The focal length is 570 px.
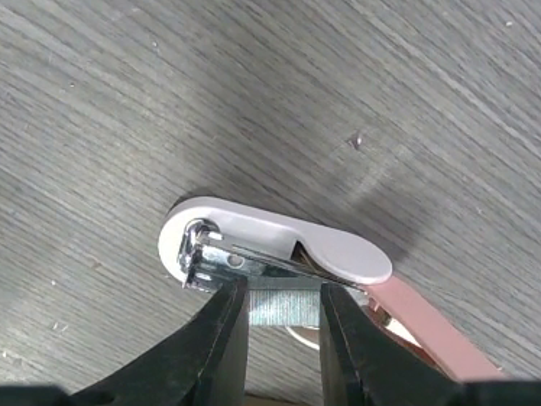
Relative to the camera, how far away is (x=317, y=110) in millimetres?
158

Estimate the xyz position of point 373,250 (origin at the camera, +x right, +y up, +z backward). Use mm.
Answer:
(31, -14, -167)

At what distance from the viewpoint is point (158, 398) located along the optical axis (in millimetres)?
73

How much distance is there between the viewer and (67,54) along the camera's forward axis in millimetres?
151

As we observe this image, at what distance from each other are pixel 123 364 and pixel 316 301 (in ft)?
0.251

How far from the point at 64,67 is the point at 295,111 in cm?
6.2

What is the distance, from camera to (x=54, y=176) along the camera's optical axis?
16.6cm

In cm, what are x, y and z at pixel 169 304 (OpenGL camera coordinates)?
(-3.2, -3.3, -18.5)

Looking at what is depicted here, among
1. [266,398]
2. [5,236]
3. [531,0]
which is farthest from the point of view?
[266,398]

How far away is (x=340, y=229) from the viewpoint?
0.174 m

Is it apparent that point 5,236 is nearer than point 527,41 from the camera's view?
No

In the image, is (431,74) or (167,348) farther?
(431,74)

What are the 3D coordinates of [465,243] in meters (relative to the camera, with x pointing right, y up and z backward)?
(0.062, -0.013, -0.177)

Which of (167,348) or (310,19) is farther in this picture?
(310,19)

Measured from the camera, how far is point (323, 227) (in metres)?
0.169

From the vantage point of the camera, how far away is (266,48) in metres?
0.151

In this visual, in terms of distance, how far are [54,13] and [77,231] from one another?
0.063m

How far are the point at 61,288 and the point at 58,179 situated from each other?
38 mm

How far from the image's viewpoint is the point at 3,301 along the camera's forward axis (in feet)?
0.602

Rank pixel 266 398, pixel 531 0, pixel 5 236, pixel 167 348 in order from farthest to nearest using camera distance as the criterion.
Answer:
pixel 266 398, pixel 5 236, pixel 531 0, pixel 167 348

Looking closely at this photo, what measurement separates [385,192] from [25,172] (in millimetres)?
105

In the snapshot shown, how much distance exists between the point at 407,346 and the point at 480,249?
0.046 m

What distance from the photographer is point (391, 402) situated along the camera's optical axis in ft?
0.229
